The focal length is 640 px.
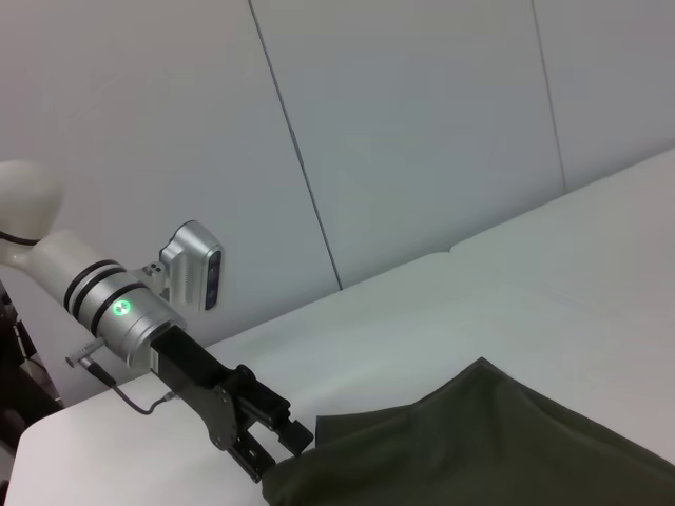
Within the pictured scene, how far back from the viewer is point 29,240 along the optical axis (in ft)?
1.75

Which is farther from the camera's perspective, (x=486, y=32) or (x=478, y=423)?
(x=486, y=32)

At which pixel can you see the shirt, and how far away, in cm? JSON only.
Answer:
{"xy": [474, 444], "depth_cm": 48.5}

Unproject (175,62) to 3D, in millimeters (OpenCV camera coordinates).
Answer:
(-200, -229, 768)

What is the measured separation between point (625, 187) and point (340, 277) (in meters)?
0.43

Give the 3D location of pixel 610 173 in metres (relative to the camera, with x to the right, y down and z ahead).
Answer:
(0.415, -0.127, 1.003)

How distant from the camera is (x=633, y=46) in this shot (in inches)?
37.31

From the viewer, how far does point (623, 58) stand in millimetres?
949

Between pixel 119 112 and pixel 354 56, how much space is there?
30.1 centimetres

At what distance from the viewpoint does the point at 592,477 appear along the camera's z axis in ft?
1.39

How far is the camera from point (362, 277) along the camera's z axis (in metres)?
0.92

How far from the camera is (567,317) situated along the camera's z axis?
63.6 cm

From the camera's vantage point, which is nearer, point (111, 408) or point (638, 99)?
point (111, 408)

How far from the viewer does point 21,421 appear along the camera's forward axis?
174.1cm

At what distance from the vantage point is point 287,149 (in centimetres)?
83.8

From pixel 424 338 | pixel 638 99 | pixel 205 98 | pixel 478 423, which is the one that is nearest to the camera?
pixel 478 423

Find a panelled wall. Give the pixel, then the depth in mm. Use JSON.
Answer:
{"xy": [422, 137], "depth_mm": 890}

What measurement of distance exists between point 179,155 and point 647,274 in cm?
55.4

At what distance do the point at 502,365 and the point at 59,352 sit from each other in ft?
1.85
